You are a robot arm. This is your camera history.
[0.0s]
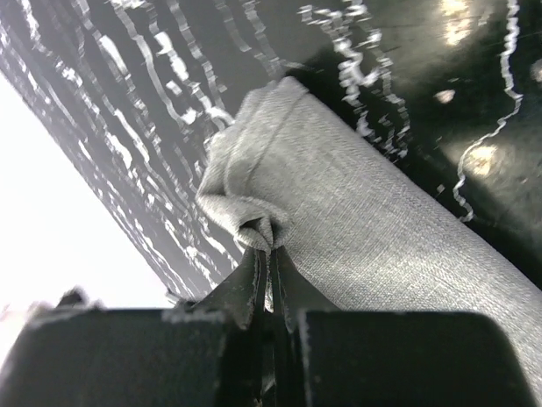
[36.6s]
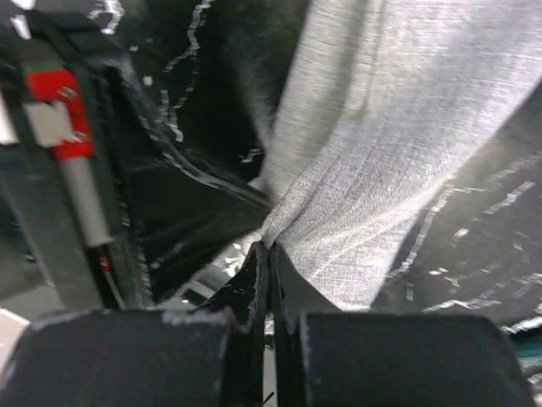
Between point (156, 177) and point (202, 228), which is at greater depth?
Point (202, 228)
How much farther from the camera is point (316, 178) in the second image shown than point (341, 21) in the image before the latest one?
27mm
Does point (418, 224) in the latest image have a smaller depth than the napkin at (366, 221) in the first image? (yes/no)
No
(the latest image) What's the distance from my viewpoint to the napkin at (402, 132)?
152mm
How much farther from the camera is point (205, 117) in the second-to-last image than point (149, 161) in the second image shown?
108mm
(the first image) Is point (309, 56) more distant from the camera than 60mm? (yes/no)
Yes
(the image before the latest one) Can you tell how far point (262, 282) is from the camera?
99mm
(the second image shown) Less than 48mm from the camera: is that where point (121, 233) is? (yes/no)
No
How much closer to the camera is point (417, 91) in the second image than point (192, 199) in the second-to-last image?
169mm
